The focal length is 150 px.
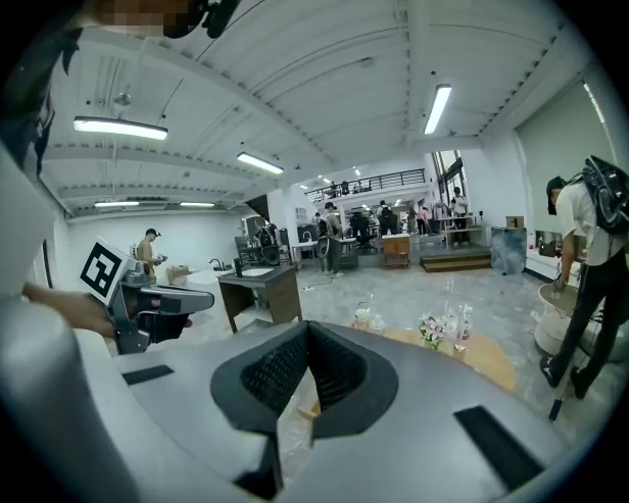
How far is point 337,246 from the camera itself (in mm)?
3594

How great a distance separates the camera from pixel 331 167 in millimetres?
3669

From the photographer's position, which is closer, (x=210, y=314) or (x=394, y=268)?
(x=210, y=314)

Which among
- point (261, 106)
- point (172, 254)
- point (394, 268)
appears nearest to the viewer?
point (261, 106)

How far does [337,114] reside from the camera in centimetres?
192.3

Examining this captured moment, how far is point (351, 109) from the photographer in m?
1.810

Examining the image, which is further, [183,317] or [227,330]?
[227,330]

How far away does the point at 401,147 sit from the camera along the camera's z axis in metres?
2.851

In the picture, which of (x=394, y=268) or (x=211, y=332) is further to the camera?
(x=394, y=268)

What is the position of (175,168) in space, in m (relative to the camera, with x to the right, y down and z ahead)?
(-2.957, -1.745, 2.333)

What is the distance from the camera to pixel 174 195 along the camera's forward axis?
3.110 metres

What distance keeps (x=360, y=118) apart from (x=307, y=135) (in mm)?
973

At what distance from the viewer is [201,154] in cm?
220.7

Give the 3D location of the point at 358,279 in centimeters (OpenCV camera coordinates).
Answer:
(91.4, 57.0, 309.6)

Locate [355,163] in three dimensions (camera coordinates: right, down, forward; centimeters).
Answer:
(102.1, -214.5, 340.4)

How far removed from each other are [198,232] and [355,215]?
5.230 meters

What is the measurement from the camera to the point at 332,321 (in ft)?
5.807

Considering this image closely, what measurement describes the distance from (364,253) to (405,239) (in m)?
1.240

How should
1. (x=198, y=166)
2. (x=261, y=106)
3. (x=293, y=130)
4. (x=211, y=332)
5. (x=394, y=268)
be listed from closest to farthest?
(x=261, y=106) < (x=211, y=332) < (x=293, y=130) < (x=198, y=166) < (x=394, y=268)

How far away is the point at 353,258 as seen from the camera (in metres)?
3.904

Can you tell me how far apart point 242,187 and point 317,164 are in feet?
7.911

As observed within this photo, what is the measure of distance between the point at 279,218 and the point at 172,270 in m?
3.827

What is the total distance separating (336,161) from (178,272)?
563.9 centimetres
